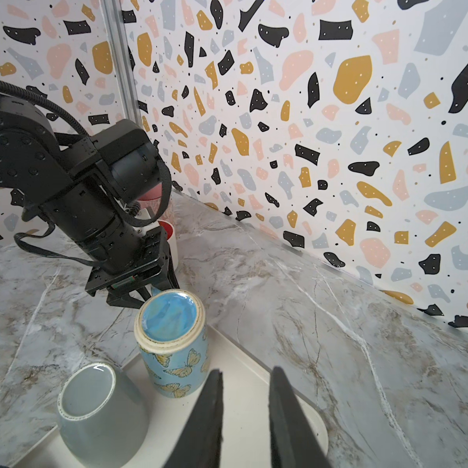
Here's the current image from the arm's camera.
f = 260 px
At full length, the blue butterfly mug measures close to 13.4 cm.
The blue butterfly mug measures 7.9 cm across.
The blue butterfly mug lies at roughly 31.7 cm from the camera.
